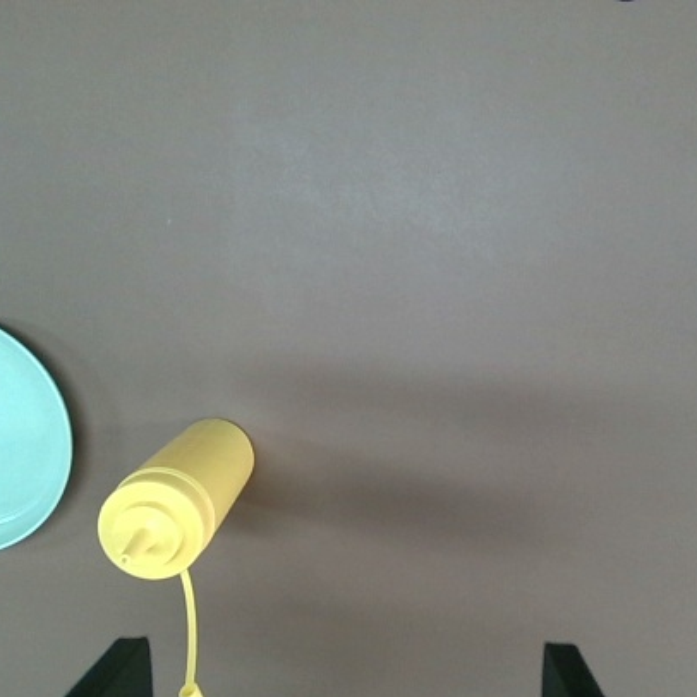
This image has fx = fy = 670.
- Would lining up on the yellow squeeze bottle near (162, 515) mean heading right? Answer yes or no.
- No.
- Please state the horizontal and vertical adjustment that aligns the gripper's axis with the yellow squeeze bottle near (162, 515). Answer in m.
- Move 0.122 meters left and 0.023 meters down.
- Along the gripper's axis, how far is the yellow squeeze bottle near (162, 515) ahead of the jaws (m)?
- 0.215 meters or so.
